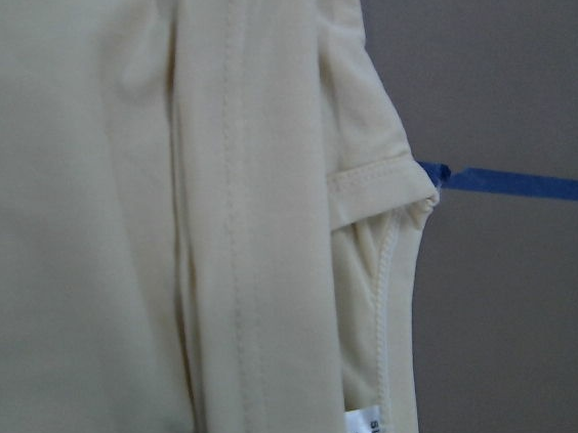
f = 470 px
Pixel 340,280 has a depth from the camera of 166 millimetres.
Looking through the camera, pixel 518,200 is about 216 millimetres away.
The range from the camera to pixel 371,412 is 169 millimetres.
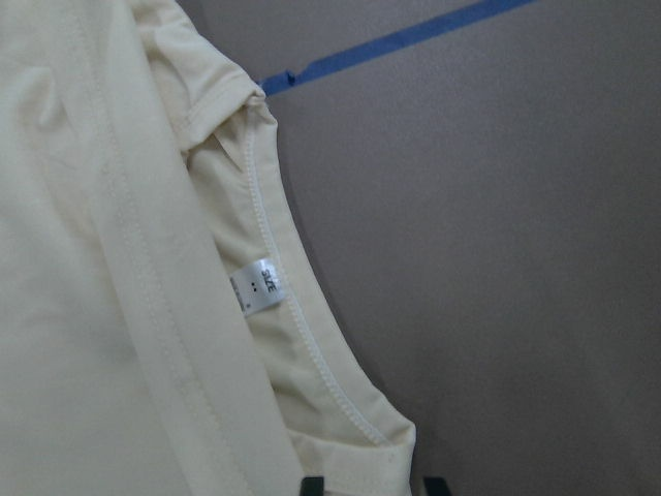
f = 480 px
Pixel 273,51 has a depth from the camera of 250 millimetres.
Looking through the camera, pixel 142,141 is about 220 millimetres away.
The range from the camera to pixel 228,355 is 197 millimetres.
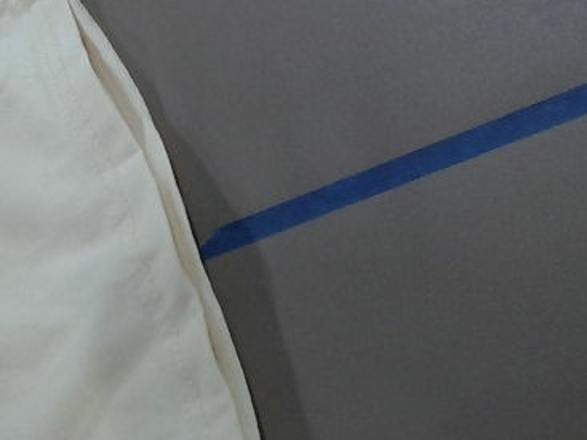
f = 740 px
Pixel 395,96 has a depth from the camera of 269 millimetres.
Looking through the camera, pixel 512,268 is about 242 millimetres away.
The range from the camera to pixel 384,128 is 268 millimetres.
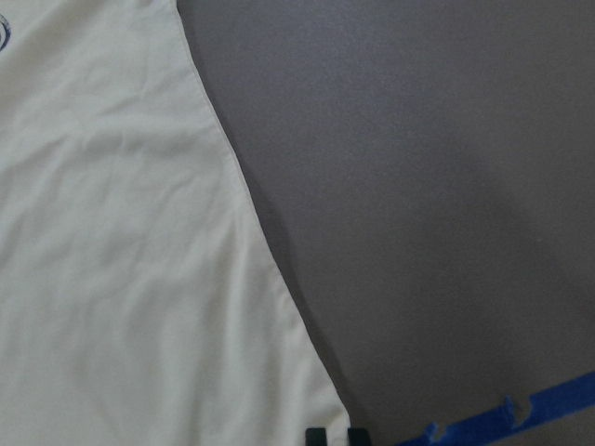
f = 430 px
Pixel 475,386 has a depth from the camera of 164 millimetres.
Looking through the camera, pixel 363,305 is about 180 millimetres away.
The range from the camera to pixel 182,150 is 215 millimetres.
